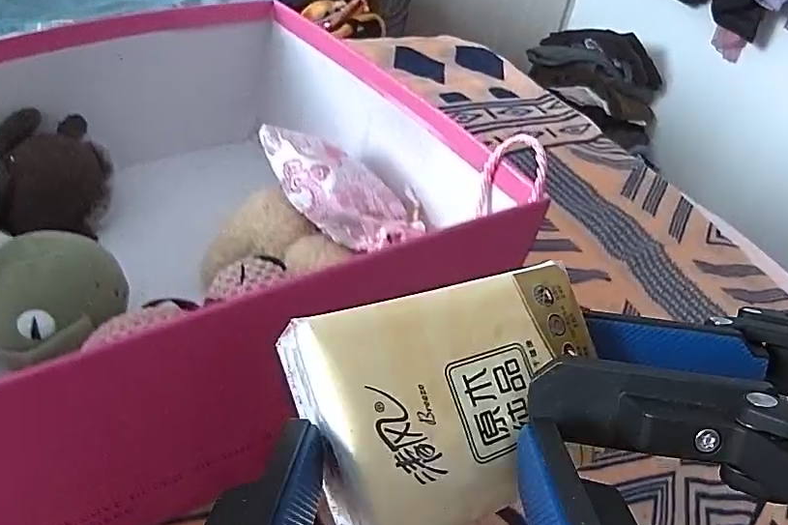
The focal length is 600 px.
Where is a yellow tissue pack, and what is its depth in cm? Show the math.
Position in the image: (434, 409)
Edges: (418, 293), (488, 514)
Apparent size = √((488 − 418)² + (514 − 293)²) = 232 px
Physical size ≈ 5.1 cm
Depth = focal length × physical size / apparent size = 600 × 5.1 / 232 = 13.2 cm
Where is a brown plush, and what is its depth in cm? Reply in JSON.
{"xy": [4, 172], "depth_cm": 25.0}
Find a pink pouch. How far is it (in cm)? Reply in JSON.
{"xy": [337, 187], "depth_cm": 26.6}
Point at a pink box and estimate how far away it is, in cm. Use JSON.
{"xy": [52, 462], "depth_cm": 14.1}
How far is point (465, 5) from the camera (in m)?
2.151
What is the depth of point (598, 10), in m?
1.685
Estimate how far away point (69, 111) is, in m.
0.297
